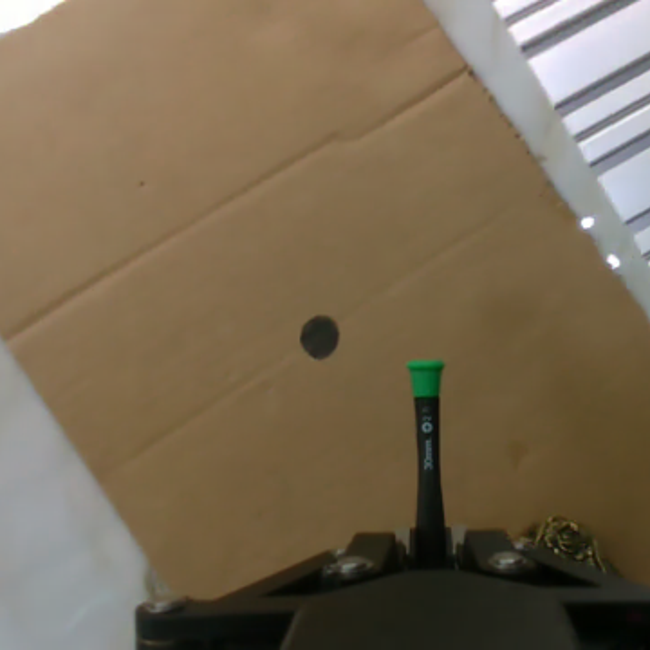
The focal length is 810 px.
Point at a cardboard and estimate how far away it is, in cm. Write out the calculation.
Position in the image: (199, 172)
Endpoints: (128, 523), (566, 207)
Apparent size = sqrt((566 - 128)^2 + (523 - 207)^2) = 540 px
True size: about 28.8 cm
Depth = focal length * true size / apparent size = 810 * 28.8 / 540 = 43.2 cm
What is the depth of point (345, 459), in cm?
43.2
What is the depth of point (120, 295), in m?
0.431
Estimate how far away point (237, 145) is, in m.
0.445
